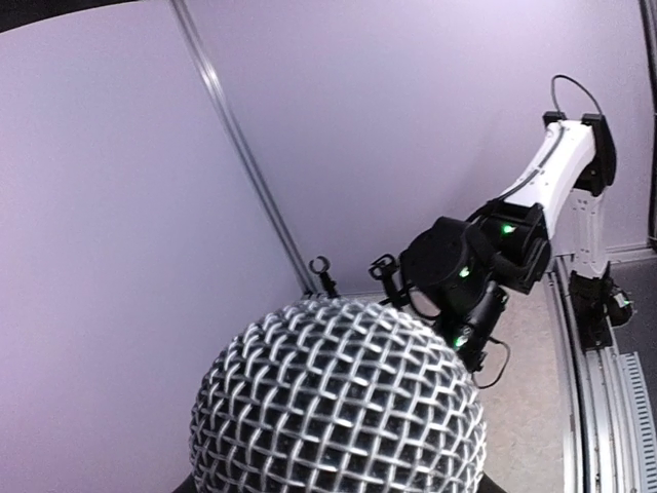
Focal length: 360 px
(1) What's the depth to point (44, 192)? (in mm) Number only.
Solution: 467
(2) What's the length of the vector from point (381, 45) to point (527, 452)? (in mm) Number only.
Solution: 819
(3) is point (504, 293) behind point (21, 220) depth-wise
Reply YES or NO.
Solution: NO.
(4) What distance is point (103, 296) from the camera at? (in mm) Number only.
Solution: 553
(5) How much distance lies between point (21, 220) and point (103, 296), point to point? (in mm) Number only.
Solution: 200
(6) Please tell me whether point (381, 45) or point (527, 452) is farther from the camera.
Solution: point (381, 45)
